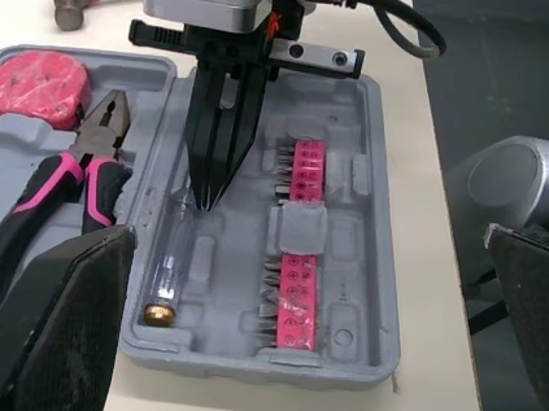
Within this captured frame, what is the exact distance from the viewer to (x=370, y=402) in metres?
0.217

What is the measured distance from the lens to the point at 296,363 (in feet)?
0.658

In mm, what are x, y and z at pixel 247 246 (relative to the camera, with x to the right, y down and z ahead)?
(-14, 21, 254)

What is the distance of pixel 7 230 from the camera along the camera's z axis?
238mm

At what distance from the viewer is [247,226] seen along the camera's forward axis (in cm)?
26.3

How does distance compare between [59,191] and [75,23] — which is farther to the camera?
[75,23]

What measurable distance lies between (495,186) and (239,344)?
0.855 feet

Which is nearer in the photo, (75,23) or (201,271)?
(201,271)

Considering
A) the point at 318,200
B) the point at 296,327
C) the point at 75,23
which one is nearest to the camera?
the point at 296,327

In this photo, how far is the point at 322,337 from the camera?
0.227 meters

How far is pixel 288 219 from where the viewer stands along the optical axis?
9.77 inches

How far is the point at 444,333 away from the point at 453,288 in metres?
0.026

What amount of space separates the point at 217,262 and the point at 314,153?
0.267 ft

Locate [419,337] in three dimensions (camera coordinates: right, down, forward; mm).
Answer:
(67, 61, 237)

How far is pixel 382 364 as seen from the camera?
20.4 centimetres

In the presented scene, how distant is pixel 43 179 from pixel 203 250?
92 mm

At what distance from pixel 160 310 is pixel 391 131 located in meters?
0.185

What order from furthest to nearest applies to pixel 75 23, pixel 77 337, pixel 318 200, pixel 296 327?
pixel 75 23 → pixel 318 200 → pixel 296 327 → pixel 77 337

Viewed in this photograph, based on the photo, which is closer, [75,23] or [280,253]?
[280,253]

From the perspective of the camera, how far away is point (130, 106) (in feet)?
1.022

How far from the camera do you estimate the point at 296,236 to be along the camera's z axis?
24.2 cm

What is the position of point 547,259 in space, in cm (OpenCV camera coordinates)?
(4.4, 0.9, 8.2)
